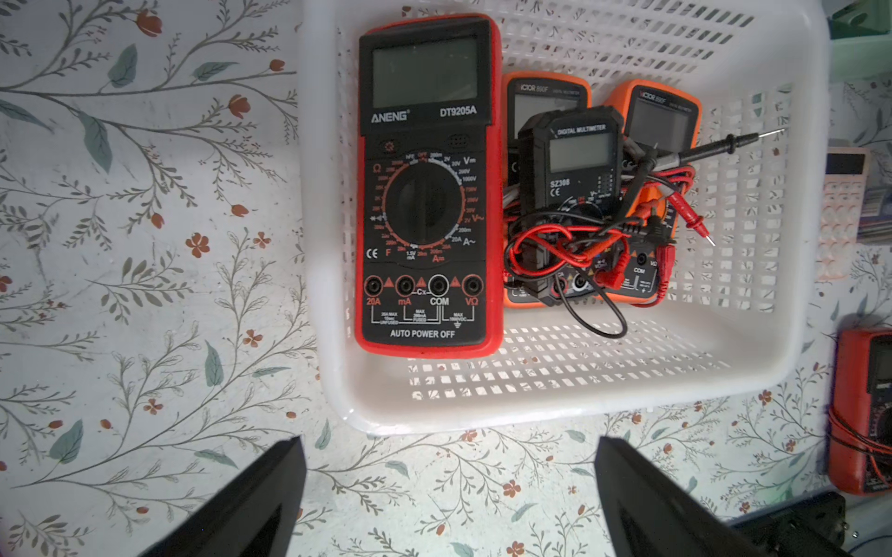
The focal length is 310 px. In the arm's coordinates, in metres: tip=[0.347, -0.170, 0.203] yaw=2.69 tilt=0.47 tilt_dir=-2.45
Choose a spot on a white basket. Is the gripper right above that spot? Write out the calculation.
White basket: pixel (717, 343)
Spot straight below the gripper: (402, 329)
Offset right in the picture ≈ 0.273 m
Offset up in the picture ≈ -0.013 m
Picture right, in the arm's axes = (cos(yaw), sin(yaw)) = (cos(2.69), sin(2.69)) = (-0.900, 0.436)
Picture up, in the arm's axes = (-sin(yaw), cos(yaw)) = (-0.436, -0.900)
Move = offset right * picture right + offset up * picture up = 0.273 * (-0.900, 0.436) + (-0.013) * (-0.436, -0.900) = (-0.240, 0.131) m
New position = tip + move = (0.347, -0.170) + (-0.240, 0.131) = (0.107, -0.039) m
Distance to move = sqrt((-0.240)^2 + 0.131^2) = 0.273 m
Lined up (within 0.02 m)? 0.273 >= 0.02, so no
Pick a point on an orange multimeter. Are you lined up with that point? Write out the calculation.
Orange multimeter: pixel (534, 91)
Spot straight below the gripper: (402, 329)
Offset right in the picture ≈ 0.099 m
Offset up in the picture ≈ 0.177 m
Picture right, in the arm's axes = (cos(yaw), sin(yaw)) = (cos(2.69), sin(2.69)) = (-0.900, 0.436)
Picture up, in the arm's axes = (-sin(yaw), cos(yaw)) = (-0.436, -0.900)
Move = offset right * picture right + offset up * picture up = 0.099 * (-0.900, 0.436) + 0.177 * (-0.436, -0.900) = (-0.166, -0.116) m
New position = tip + move = (0.347, -0.170) + (-0.166, -0.116) = (0.181, -0.286) m
Distance to move = sqrt((-0.166)^2 + (-0.116)^2) = 0.203 m
Lined up (within 0.02 m)? 0.203 >= 0.02, so no
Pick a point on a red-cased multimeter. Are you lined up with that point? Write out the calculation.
Red-cased multimeter: pixel (429, 215)
Spot straight below the gripper: (402, 329)
Offset right in the picture ≈ 0.009 m
Offset up in the picture ≈ 0.080 m
Picture right, in the arm's axes = (cos(yaw), sin(yaw)) = (cos(2.69), sin(2.69)) = (-0.900, 0.436)
Picture up, in the arm's axes = (-sin(yaw), cos(yaw)) = (-0.436, -0.900)
Move = offset right * picture right + offset up * picture up = 0.009 * (-0.900, 0.436) + 0.080 * (-0.436, -0.900) = (-0.043, -0.068) m
New position = tip + move = (0.347, -0.170) + (-0.043, -0.068) = (0.304, -0.238) m
Distance to move = sqrt((-0.043)^2 + (-0.068)^2) = 0.080 m
Lined up (within 0.02 m)? 0.080 >= 0.02, so no
